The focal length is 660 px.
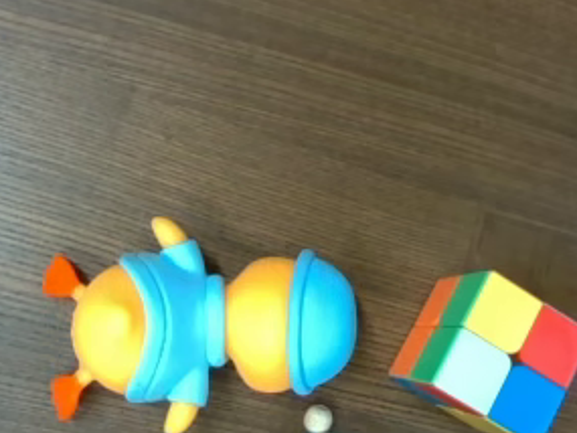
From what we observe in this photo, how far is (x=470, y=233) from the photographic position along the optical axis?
0.298m

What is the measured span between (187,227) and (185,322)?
58mm

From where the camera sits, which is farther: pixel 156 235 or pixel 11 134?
pixel 11 134

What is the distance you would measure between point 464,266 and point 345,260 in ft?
0.183

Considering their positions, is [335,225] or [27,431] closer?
[27,431]

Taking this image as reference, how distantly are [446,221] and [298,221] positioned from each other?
0.068m

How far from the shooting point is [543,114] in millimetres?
315

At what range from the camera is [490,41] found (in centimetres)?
31.6

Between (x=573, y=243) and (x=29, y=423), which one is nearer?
(x=29, y=423)

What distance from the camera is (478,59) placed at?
0.313m

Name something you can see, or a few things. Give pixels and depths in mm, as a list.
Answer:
- colour cube [490,359]: 237 mm
- blue-and-orange toy [201,322]: 233 mm

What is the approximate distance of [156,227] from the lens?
24.8cm

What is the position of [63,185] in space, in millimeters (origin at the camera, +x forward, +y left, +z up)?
(270, 91, 12)

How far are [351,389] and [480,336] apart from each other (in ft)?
0.216

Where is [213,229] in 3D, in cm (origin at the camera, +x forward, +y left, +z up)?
(27.8, 3.1, -0.6)

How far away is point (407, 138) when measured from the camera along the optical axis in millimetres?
300

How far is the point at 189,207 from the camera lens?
27.8cm

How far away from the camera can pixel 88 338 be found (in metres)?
0.220
